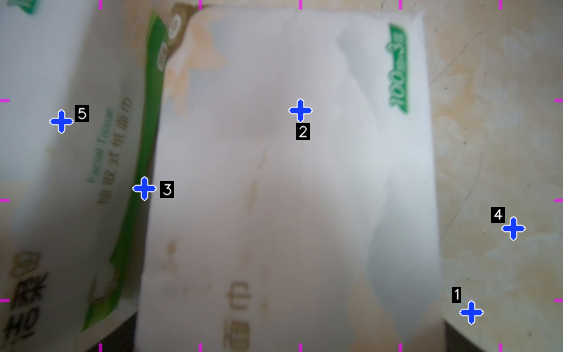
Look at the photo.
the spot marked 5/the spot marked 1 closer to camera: the spot marked 5
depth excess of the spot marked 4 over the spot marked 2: 5 centimeters
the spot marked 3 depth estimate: 10 centimeters
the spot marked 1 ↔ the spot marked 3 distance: 18 centimeters
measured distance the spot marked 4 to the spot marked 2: 14 centimeters
